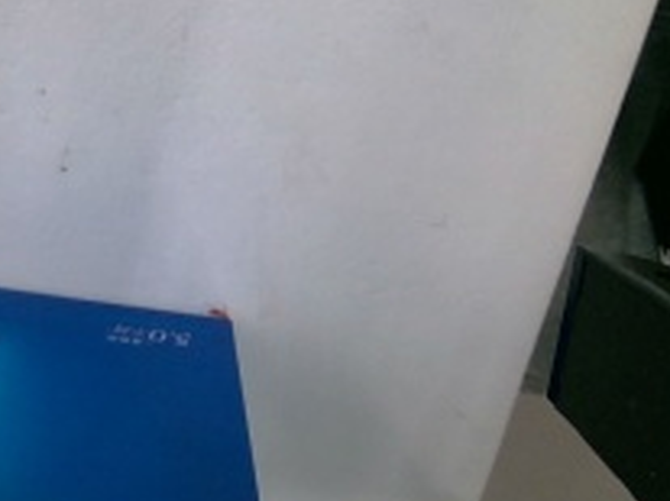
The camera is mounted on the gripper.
[request] Compare the blue box at x=92, y=412 with the point at x=568, y=489: which one is closer to the camera?
[reply] blue box at x=92, y=412
[request] Going by depth from the camera, is the point at x=92, y=376 the nearer one relative to the point at x=105, y=324?
[reply] yes
[request] the depth at the point at x=208, y=214? Measure in centimetres. Digits only.
[reply] 29.4
[request] Estimate the camera's range to the point at x=156, y=311. Measure in centimetres. Digits only.
[reply] 29.8
